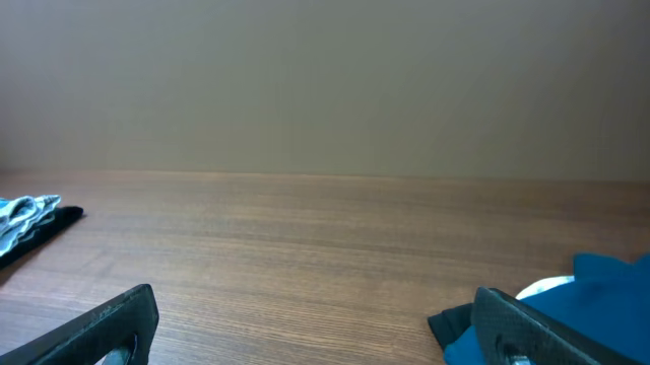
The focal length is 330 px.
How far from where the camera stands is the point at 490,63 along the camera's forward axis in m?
0.506

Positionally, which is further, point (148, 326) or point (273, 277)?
point (273, 277)

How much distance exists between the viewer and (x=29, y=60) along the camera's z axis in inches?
26.54

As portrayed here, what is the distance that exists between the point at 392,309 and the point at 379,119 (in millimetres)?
346

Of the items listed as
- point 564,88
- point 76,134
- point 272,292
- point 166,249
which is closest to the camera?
point 272,292

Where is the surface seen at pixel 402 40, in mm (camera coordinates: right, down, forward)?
(127, -222, 516)

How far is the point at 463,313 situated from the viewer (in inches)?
12.07

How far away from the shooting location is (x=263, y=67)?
1.909 ft

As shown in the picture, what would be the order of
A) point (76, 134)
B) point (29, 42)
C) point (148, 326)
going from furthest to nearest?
point (76, 134), point (29, 42), point (148, 326)

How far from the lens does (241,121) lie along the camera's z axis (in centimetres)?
63.8

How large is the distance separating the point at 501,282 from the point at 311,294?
209mm

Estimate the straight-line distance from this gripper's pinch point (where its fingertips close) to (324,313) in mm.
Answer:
262

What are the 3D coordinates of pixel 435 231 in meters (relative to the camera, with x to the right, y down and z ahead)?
(0.157, 0.070, 0.457)

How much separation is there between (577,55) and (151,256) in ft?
2.203

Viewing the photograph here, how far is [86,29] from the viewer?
618 mm

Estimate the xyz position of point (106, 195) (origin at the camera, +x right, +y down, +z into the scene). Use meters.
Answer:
(-0.422, 0.027, 0.639)

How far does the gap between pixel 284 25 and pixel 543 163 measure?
0.496m

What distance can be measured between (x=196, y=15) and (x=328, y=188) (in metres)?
0.378

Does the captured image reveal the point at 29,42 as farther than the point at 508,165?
Yes

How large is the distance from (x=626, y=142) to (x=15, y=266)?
919 millimetres

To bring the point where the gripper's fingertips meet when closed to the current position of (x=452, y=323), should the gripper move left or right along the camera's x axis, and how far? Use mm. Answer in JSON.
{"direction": "right", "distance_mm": 120}

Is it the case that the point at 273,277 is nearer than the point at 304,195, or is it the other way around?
the point at 273,277

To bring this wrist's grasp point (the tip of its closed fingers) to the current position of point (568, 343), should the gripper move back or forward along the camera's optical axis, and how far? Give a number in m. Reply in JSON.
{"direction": "back", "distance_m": 0.033}

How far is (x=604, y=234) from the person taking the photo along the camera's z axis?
0.426 meters

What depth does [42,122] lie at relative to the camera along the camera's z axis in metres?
0.742

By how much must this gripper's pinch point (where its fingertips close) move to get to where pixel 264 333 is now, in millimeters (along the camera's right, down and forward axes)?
(-56, 113, 224)

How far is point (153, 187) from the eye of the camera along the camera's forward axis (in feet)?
2.165
